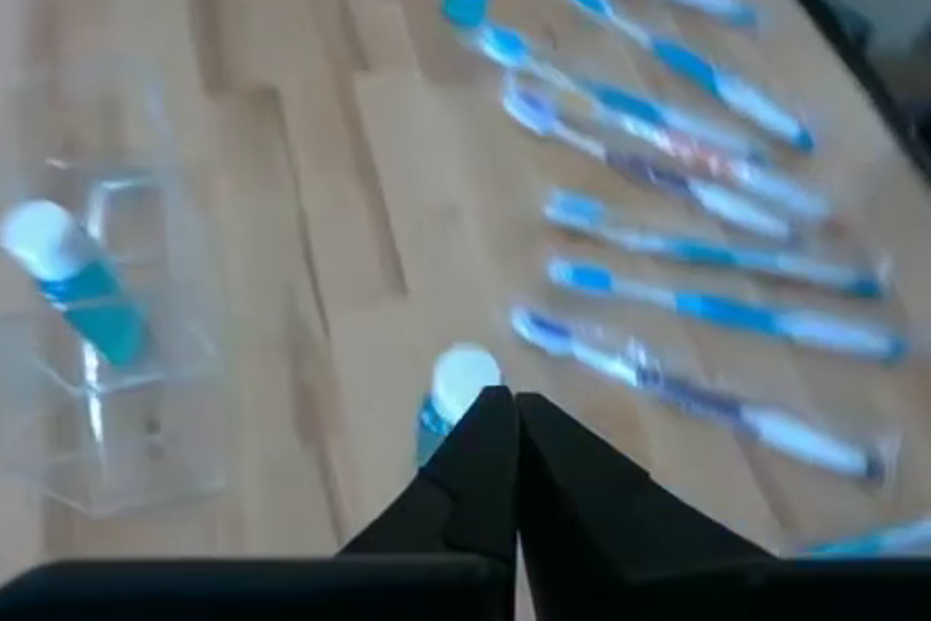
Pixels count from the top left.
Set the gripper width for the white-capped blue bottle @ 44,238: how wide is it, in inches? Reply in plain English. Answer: For the white-capped blue bottle @ 44,238, the width is 1.0 inches.
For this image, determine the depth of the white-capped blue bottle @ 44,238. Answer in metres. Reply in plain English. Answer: The white-capped blue bottle @ 44,238 lies at roughly 0.238 metres from the camera.
